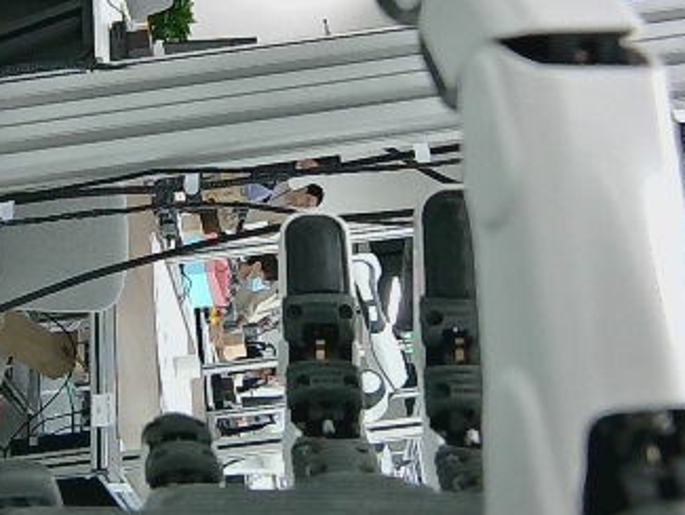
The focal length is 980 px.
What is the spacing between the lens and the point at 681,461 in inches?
3.33

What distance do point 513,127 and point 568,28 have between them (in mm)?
11

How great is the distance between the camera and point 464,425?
0.691 feet

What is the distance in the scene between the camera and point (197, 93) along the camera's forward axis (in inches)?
20.93

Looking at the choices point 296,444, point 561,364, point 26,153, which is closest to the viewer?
point 561,364

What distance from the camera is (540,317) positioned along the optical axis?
0.09m

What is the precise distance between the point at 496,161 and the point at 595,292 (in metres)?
0.02

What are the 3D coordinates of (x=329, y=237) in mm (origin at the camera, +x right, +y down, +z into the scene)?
(-3, -5, 244)

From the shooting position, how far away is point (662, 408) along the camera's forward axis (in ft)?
0.28

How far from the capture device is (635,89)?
9.4 centimetres

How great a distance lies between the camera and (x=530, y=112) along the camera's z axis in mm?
94

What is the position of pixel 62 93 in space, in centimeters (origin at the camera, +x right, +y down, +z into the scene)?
(-15.7, -9.2, 53.3)

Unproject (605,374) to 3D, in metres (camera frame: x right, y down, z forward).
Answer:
(0.022, 0.010, 0.086)

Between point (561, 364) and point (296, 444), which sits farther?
point (296, 444)

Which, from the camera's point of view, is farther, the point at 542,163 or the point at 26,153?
the point at 26,153

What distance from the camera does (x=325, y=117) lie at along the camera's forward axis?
530mm

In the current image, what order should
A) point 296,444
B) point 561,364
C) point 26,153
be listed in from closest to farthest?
1. point 561,364
2. point 296,444
3. point 26,153

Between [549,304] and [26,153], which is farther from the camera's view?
[26,153]

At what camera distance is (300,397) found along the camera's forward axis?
0.23 meters

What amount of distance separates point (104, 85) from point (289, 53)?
106mm

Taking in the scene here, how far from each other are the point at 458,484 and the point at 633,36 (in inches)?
4.82
